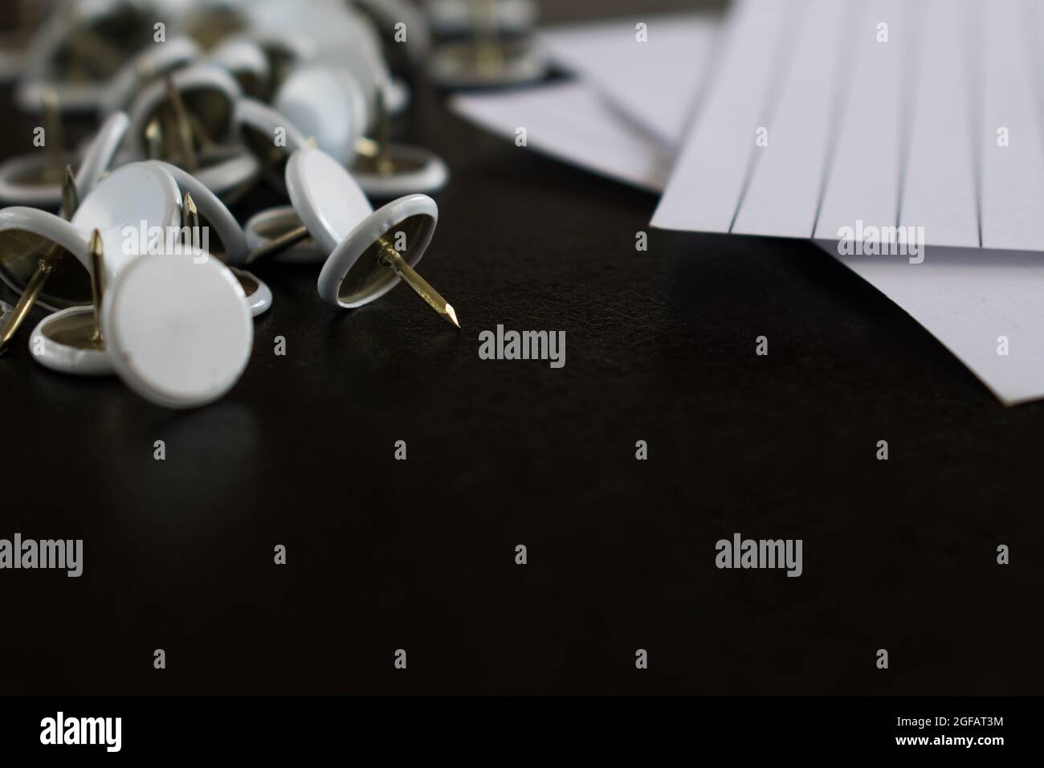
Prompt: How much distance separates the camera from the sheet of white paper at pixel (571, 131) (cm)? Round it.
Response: 17 cm

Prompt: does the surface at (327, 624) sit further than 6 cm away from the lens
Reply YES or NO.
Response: YES

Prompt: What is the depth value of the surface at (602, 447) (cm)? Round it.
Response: 11 cm

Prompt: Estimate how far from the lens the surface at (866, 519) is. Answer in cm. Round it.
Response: 11 cm

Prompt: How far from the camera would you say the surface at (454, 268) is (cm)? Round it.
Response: 14 cm

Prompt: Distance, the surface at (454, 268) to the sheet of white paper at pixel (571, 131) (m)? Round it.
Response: 0.04 m

